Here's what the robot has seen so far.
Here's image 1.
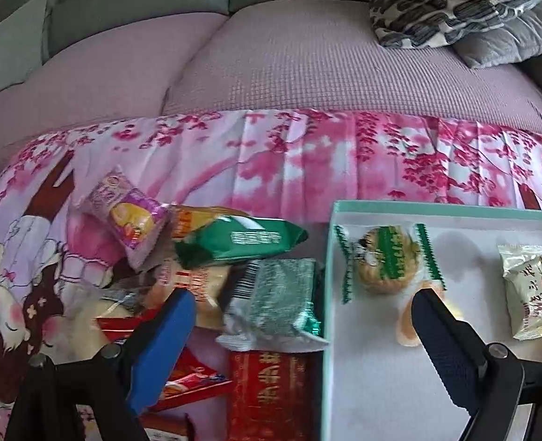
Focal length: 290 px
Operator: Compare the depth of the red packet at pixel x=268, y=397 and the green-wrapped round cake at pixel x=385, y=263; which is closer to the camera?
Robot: red packet
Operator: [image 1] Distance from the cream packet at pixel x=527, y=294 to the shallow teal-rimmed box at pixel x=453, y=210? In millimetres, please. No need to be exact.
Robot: 102
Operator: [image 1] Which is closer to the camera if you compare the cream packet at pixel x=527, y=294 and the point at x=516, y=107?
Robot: cream packet at pixel x=527, y=294
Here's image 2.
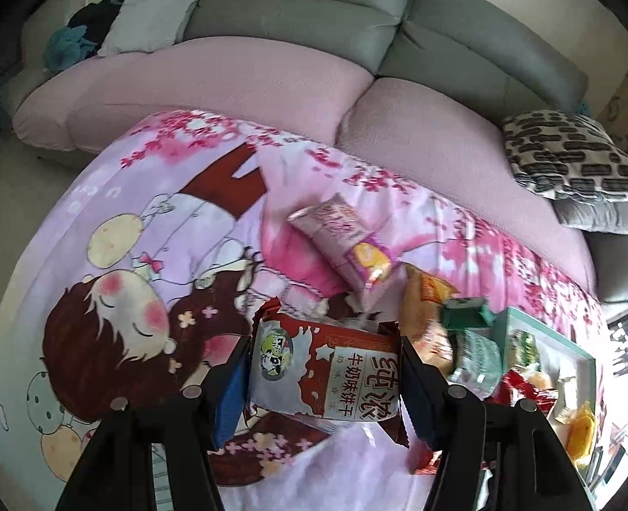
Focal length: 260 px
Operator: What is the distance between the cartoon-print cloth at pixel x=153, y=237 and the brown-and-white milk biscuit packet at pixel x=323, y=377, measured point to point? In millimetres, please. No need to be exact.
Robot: 205
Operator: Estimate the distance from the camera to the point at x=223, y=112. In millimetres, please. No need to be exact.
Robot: 376
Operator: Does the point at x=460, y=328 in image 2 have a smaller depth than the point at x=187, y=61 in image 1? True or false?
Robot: true
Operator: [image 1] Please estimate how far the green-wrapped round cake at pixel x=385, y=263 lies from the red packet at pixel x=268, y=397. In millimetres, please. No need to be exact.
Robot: 124
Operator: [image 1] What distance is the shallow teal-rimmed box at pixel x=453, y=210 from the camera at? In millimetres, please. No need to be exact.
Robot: 210
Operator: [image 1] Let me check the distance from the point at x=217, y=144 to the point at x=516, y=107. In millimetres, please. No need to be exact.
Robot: 478
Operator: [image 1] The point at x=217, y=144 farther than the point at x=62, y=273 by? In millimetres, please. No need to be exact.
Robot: 75
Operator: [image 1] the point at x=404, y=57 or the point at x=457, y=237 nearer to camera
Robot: point at x=457, y=237
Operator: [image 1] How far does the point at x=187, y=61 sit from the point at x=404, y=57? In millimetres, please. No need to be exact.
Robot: 423
